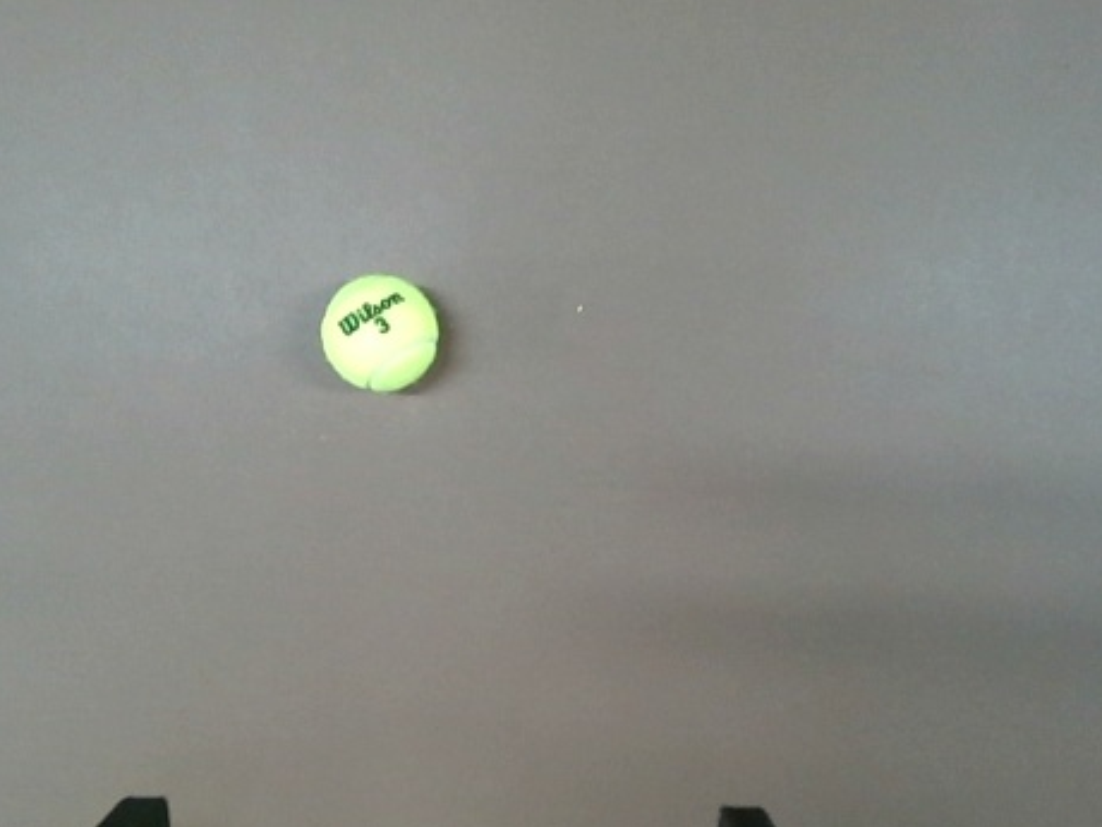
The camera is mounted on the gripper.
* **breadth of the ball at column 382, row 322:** 67 mm
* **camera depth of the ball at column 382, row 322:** 531 mm
